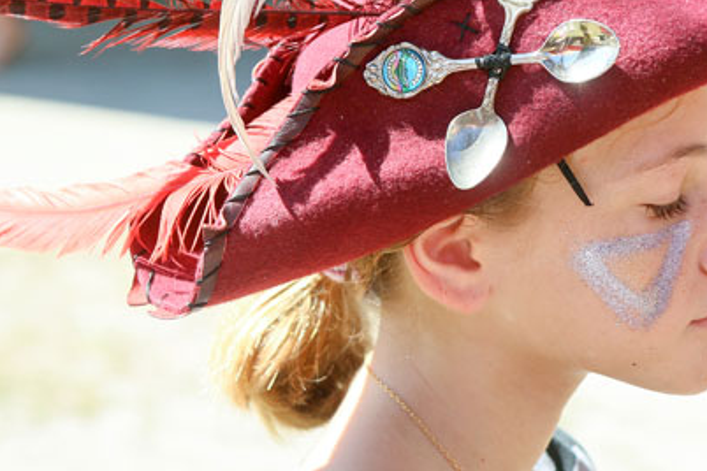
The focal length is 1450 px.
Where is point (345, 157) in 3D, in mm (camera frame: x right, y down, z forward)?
(-7, -74, 1370)

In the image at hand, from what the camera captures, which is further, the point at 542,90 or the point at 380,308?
the point at 380,308

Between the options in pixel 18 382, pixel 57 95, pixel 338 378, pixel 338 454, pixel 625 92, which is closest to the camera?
pixel 625 92

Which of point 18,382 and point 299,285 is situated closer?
point 299,285

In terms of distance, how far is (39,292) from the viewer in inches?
173

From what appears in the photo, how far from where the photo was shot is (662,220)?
148 centimetres

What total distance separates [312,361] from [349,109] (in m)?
0.53

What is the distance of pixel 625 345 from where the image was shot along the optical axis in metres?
1.51

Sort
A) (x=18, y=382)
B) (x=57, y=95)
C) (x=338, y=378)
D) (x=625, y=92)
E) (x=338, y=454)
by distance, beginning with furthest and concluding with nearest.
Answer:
(x=57, y=95) → (x=18, y=382) → (x=338, y=378) → (x=338, y=454) → (x=625, y=92)

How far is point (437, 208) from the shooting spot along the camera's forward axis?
4.49ft

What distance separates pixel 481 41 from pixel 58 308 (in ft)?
10.3

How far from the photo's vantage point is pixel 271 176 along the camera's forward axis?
138 cm

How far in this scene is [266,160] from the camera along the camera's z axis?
4.54ft

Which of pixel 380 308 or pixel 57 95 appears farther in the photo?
pixel 57 95

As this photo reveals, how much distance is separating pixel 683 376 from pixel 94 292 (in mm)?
3107

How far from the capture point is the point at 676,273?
4.87 feet

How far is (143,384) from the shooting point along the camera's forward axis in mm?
3850

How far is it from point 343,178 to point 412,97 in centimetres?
10

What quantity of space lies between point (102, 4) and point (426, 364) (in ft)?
1.74

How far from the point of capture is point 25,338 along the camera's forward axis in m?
4.08

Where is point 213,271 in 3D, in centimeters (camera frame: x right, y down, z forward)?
(-13, 3, 139)

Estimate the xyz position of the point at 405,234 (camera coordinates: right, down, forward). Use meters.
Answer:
(0.05, 0.00, 1.40)

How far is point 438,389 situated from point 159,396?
7.50ft
